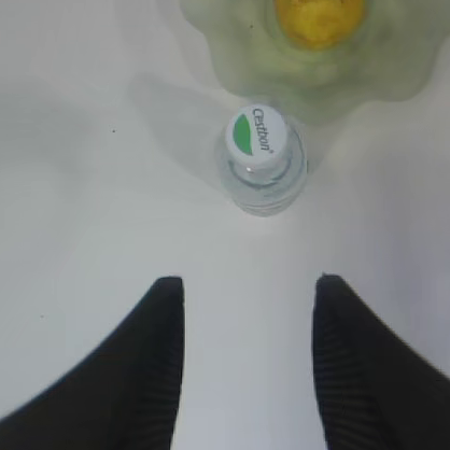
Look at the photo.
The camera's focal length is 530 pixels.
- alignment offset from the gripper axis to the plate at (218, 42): Left 21mm, then up 19mm
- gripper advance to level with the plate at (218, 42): 337mm
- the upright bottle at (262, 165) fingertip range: 147mm
